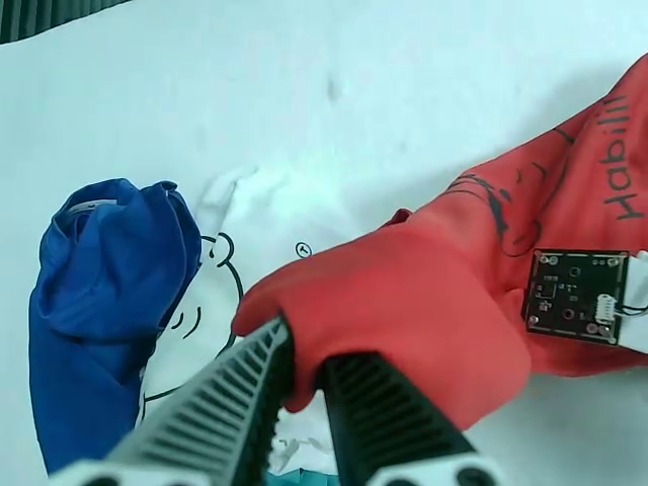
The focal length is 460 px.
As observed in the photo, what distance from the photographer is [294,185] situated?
0.34m

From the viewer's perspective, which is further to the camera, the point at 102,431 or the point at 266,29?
the point at 266,29

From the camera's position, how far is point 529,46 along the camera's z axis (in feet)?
1.06

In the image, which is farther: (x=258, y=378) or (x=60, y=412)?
(x=60, y=412)

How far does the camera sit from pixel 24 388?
1.253 ft

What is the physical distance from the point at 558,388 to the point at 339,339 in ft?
0.72

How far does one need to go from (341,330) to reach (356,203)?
0.23m

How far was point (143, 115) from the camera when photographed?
0.41 meters

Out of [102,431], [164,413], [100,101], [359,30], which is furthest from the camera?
[100,101]

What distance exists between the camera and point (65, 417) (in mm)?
300

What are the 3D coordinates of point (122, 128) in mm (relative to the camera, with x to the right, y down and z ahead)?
(-182, -103, 411)

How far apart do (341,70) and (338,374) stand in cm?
30.3

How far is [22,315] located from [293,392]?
14.92 inches

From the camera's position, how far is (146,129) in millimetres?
403

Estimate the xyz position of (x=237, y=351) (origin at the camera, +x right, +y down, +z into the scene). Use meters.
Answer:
(-0.021, 0.026, 0.109)

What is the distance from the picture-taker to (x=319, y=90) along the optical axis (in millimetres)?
362

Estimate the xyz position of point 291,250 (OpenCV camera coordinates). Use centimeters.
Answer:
(-2.2, 0.5, 29.2)

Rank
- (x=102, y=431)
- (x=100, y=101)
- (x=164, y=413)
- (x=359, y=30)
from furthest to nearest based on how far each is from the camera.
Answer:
(x=100, y=101) → (x=359, y=30) → (x=102, y=431) → (x=164, y=413)

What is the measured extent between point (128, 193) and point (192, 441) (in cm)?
30.8

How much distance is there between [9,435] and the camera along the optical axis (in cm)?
37.7

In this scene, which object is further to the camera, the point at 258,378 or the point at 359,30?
the point at 359,30

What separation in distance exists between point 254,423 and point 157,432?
1.8 centimetres

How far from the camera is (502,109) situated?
0.32 metres
